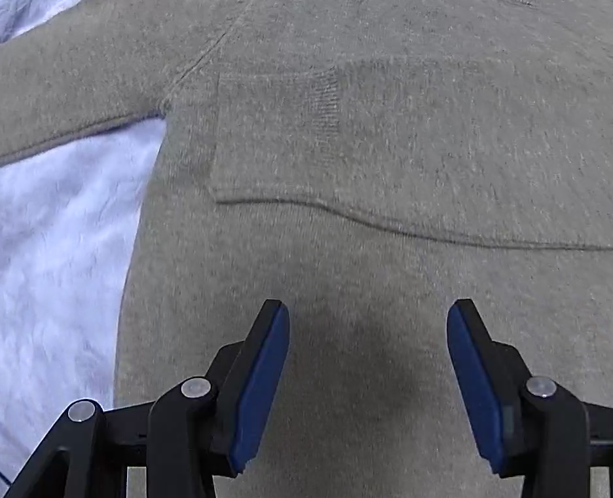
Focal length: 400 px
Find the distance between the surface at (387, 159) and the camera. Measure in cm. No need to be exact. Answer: About 22 cm.
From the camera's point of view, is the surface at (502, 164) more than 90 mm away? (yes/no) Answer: Yes.
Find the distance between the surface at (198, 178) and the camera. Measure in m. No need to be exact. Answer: About 0.23 m.
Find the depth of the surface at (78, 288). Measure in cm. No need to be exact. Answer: About 24 cm.
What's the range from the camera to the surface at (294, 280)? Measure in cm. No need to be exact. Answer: About 22 cm.
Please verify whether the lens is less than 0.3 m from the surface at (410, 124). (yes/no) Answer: Yes.
